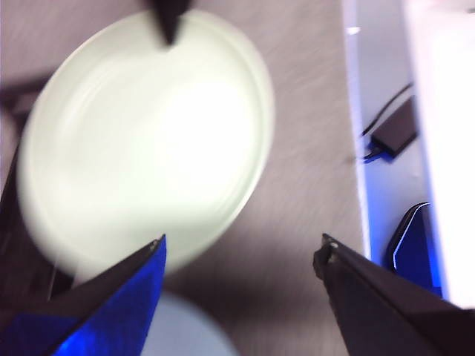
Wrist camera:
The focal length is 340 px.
Gripper needs to face the green plate at 141,148. What's the shift across and up/down? Give it in m. Just the number. Count right and down as positive.

[-0.078, -0.002]

what's the forward distance to the green plate at 141,148 from the fingertips along the gripper's axis
Give it in m. Just the number.

0.136

